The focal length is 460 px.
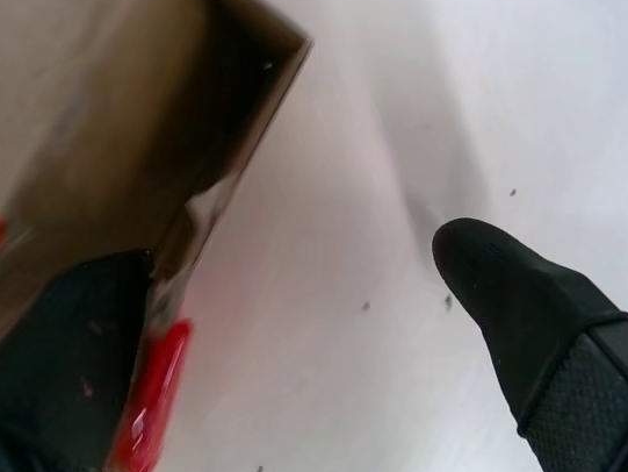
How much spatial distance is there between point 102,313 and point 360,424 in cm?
7.4

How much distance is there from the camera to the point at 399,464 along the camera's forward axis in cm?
12.1

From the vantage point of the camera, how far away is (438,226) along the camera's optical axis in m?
0.123

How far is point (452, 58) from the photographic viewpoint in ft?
0.407

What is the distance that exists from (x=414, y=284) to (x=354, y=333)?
0.020 meters

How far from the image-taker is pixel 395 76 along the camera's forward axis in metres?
0.121

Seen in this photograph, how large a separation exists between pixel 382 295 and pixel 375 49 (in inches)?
2.53

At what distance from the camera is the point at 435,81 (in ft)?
0.404

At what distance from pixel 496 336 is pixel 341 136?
2.41 inches

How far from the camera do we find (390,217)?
0.398ft

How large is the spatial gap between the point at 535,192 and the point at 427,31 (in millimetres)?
52

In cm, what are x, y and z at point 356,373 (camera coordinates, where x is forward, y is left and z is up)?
(11.8, -1.1, -3.5)

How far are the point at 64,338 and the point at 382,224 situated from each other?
8.1 centimetres

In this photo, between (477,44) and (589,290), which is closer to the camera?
(589,290)

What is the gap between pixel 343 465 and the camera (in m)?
0.118

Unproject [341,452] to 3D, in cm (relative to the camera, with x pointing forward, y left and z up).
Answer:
(11.7, -0.7, -5.5)

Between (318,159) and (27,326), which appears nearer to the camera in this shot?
(27,326)

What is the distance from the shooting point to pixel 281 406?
0.369ft

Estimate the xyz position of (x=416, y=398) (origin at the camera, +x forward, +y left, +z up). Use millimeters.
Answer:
(120, -26, -42)

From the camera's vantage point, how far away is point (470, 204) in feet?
0.414

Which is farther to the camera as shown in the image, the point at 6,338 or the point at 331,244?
the point at 331,244
